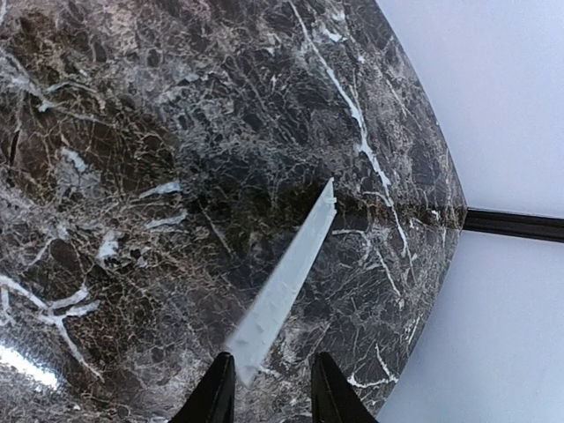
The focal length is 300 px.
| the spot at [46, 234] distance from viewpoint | 11.6 cm |
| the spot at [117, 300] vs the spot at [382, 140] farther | the spot at [382, 140] |
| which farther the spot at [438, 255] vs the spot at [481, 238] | the spot at [481, 238] |
